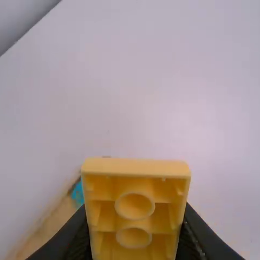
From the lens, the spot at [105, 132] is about twenty-eight centimetres away.
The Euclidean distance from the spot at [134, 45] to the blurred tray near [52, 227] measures twenty-seven centimetres.
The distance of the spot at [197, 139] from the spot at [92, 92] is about sixteen centimetres.
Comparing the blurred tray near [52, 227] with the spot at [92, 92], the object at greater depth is the spot at [92, 92].
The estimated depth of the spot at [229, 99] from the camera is thirty centimetres.
